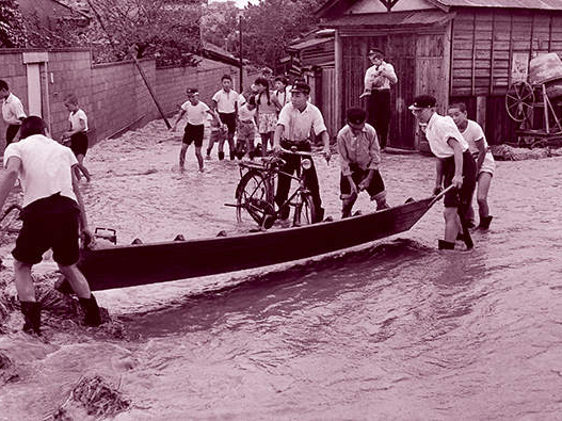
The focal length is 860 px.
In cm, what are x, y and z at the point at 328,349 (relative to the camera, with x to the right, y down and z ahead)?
(40, 115, 709)

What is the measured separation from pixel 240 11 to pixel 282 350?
5914 centimetres

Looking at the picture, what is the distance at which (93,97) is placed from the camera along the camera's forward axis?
22963 millimetres

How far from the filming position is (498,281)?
8.90 m

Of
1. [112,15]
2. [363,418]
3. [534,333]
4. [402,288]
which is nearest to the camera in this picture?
[363,418]

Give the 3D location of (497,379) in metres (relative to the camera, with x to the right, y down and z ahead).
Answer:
(1.63, 1.28, 6.45)

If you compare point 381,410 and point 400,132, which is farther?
point 400,132

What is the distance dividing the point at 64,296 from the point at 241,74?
123 ft

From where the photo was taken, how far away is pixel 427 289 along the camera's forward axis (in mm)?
8762

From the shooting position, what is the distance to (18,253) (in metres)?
6.71

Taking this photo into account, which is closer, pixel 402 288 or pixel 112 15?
pixel 402 288

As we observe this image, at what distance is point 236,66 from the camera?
4749cm

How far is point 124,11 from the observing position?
3424cm

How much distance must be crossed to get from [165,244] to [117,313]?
91cm

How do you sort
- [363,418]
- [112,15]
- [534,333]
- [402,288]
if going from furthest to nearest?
[112,15]
[402,288]
[534,333]
[363,418]

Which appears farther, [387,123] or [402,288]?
[387,123]

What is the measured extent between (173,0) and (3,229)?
28.3 m

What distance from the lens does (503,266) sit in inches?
371

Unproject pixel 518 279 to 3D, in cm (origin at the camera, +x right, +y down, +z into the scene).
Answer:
(248, 72, 894)

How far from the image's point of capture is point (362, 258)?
33.0ft

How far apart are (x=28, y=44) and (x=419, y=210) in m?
15.6

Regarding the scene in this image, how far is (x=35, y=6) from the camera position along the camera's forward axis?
2786cm

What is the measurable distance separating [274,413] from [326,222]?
3.44 meters
